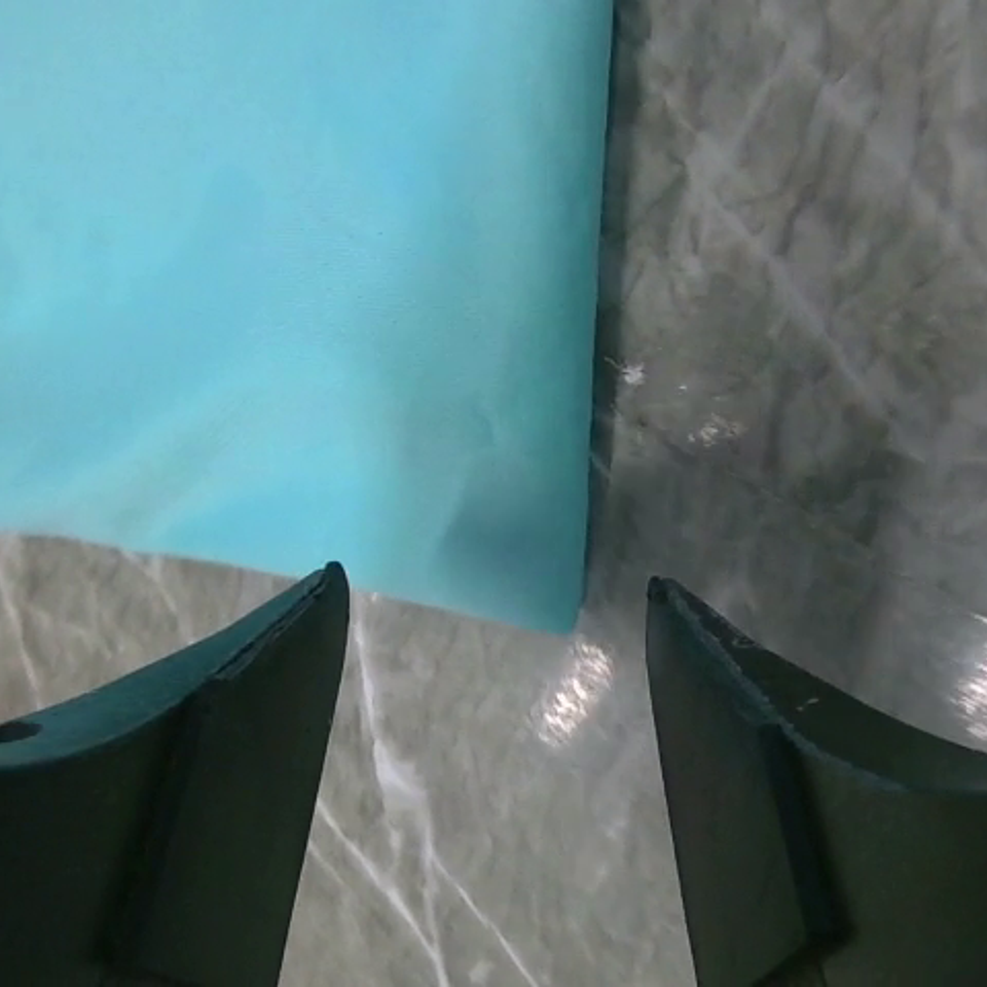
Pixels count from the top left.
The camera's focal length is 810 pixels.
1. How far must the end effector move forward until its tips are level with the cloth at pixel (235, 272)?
8.5 cm
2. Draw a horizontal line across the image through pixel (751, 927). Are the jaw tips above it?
yes
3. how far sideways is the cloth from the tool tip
left by 6.7 cm
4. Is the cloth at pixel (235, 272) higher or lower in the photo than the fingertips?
higher
